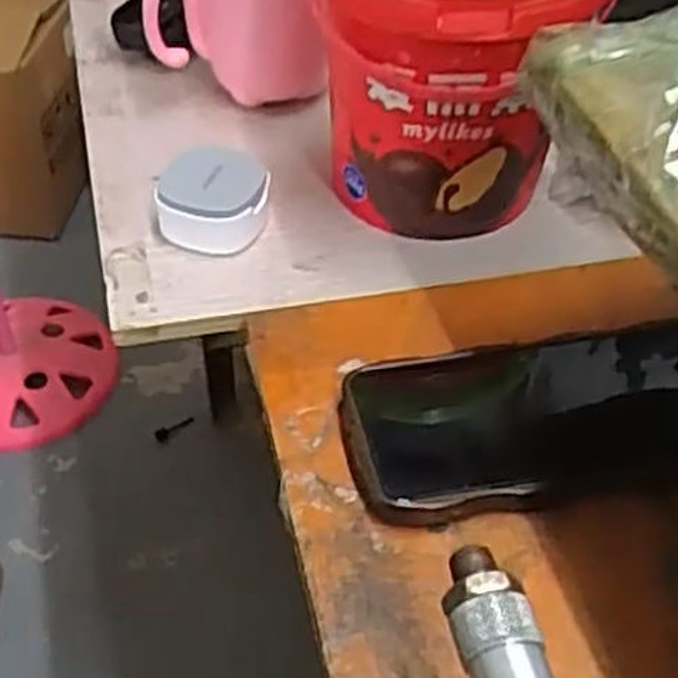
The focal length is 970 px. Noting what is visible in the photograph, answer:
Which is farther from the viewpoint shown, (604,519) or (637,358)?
(637,358)

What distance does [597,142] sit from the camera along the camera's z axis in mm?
346

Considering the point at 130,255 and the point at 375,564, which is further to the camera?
the point at 130,255

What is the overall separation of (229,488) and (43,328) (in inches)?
16.66

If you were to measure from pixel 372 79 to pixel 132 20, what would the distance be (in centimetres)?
23.7

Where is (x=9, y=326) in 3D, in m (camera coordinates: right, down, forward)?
(-0.488, -0.019, 1.410)

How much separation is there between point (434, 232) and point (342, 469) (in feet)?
0.520

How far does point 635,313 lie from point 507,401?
13.3 cm

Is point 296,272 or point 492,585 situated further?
point 296,272

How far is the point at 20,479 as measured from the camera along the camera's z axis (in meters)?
1.258

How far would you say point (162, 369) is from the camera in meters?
1.436

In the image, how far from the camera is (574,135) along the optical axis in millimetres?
358

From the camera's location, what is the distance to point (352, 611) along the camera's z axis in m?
0.352

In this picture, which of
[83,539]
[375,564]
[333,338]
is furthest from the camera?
[83,539]

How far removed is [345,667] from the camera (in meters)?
0.337

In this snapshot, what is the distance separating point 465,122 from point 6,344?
3.562 feet

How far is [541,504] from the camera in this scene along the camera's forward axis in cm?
38.9

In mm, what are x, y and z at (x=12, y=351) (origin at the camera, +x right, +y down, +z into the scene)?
(-479, 16, 1393)

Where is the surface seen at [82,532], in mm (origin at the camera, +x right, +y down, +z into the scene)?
(-349, 263, 1273)

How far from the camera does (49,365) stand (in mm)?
1377

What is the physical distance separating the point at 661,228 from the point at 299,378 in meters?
0.178

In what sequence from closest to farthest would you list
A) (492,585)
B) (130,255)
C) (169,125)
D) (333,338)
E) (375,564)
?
1. (492,585)
2. (375,564)
3. (333,338)
4. (130,255)
5. (169,125)

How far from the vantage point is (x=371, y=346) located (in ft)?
1.469
